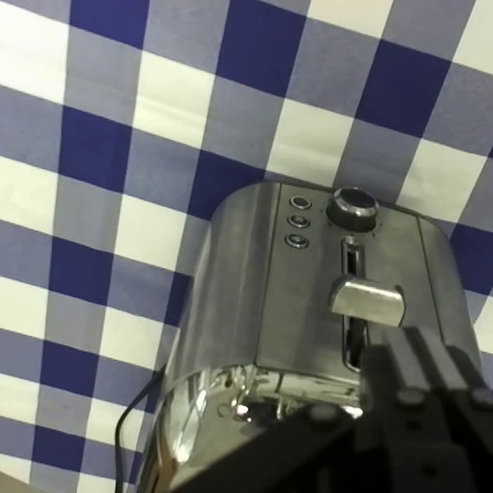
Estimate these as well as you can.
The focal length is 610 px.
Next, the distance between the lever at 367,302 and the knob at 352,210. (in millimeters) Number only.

84

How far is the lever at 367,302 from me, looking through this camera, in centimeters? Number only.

25.1

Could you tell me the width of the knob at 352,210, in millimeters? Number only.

26

